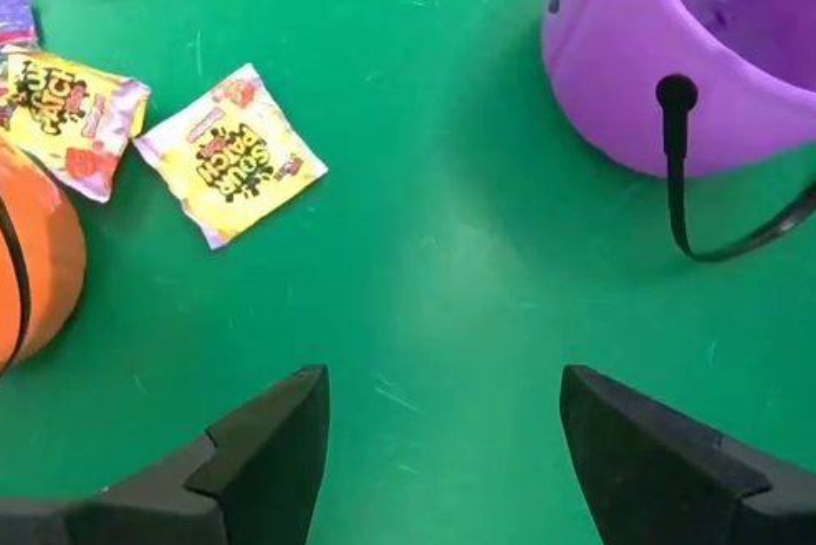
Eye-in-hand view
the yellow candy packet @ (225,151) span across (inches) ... 2.9
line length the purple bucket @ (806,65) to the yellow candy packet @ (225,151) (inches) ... 12.7
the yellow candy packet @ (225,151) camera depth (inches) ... 11.7
